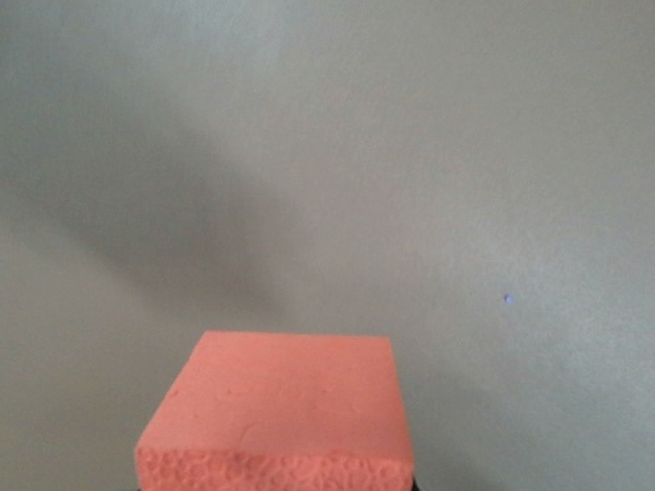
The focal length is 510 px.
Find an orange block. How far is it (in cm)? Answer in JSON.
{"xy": [273, 454], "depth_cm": 10.7}
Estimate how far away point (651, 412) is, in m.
0.296
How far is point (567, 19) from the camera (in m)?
0.248
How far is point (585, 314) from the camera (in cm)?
28.3
